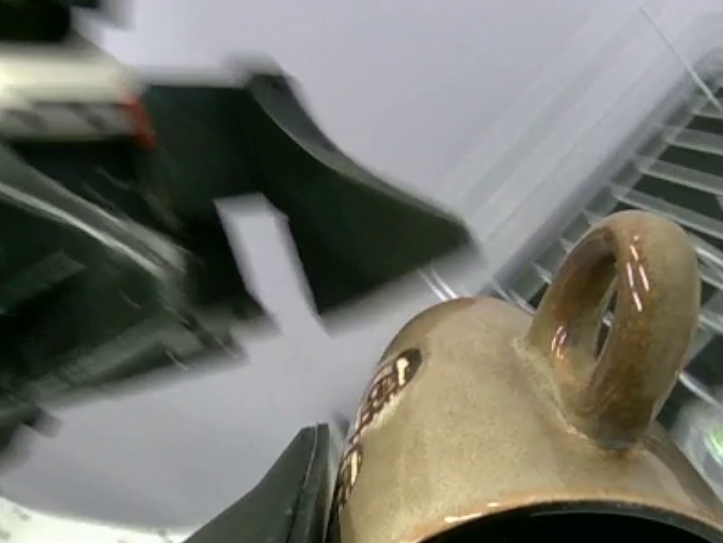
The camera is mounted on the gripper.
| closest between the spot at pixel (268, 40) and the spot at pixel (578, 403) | The spot at pixel (578, 403). |
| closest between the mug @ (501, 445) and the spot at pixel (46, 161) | The mug @ (501, 445). |
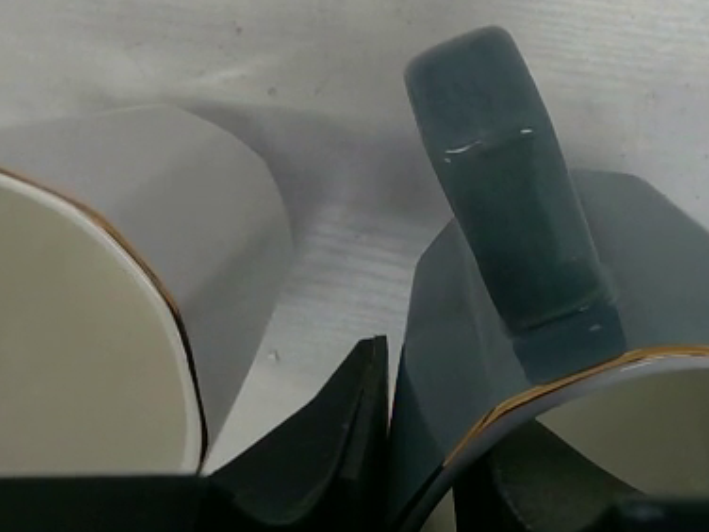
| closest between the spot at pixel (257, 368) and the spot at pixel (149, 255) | The spot at pixel (149, 255). |
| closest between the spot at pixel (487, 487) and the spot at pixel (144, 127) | The spot at pixel (487, 487). |
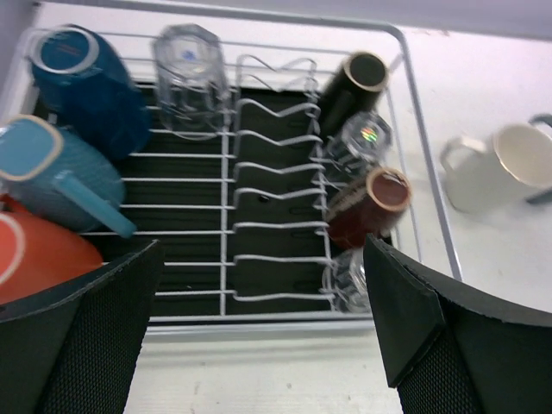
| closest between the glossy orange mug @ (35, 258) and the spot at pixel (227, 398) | The glossy orange mug @ (35, 258). |
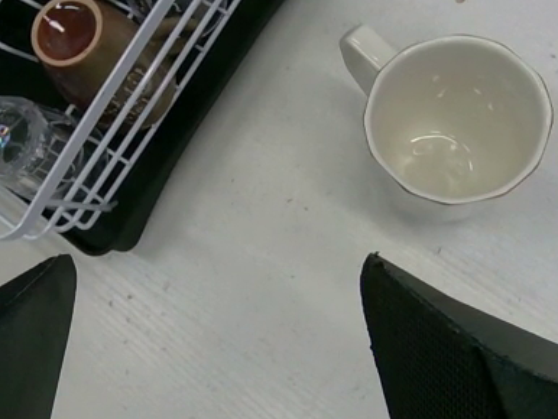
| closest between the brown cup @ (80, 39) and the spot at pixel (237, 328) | The brown cup @ (80, 39). |
